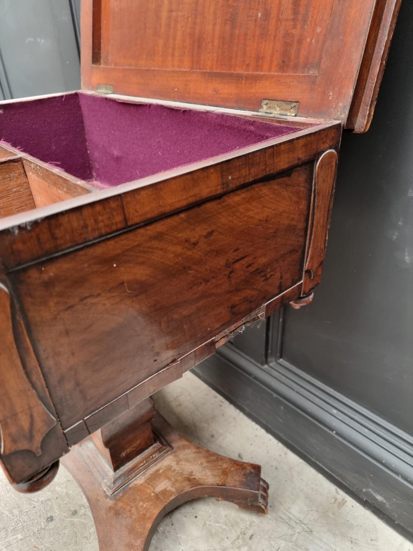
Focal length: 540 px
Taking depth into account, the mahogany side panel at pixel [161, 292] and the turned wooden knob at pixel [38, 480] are 20 cm apart.
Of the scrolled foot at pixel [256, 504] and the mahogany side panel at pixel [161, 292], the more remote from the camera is the scrolled foot.
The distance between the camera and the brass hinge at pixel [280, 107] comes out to 58 cm.
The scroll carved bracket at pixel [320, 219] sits 58 cm from the camera.
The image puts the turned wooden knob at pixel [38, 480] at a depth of 48 cm.
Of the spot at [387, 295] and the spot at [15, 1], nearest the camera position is the spot at [387, 295].
